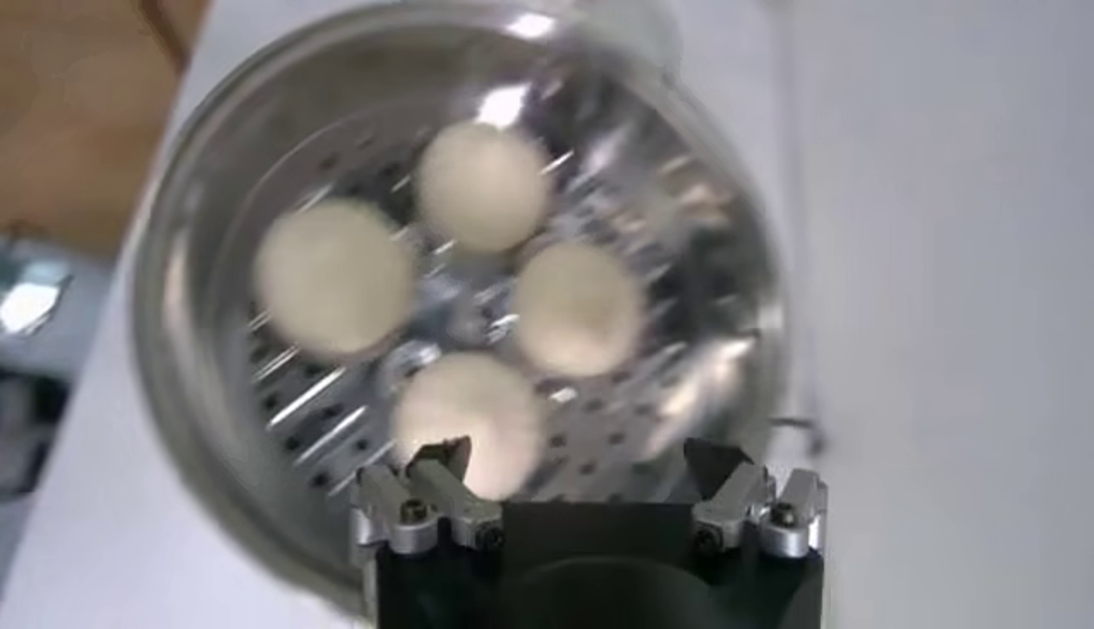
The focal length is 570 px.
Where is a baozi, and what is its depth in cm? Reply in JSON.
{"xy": [484, 187], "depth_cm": 31.1}
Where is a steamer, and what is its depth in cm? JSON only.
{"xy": [180, 323], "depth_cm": 23.3}
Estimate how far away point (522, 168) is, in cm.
31.6
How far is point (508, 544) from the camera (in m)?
0.145
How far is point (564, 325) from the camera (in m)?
0.307
